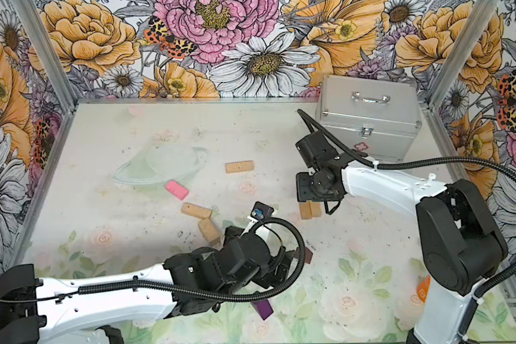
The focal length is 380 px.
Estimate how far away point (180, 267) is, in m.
0.577
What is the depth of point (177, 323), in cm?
81.3
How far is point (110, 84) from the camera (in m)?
1.234
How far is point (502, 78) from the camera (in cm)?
96.6
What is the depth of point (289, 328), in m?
0.810
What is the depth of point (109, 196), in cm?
101.5
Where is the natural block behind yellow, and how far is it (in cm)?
(236, 166), 105.9 cm
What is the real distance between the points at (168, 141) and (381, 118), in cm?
60.0
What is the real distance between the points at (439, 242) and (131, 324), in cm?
64.0
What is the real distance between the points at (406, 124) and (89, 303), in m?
0.827
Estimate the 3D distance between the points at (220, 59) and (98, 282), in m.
0.793
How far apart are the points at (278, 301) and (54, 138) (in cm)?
83.3
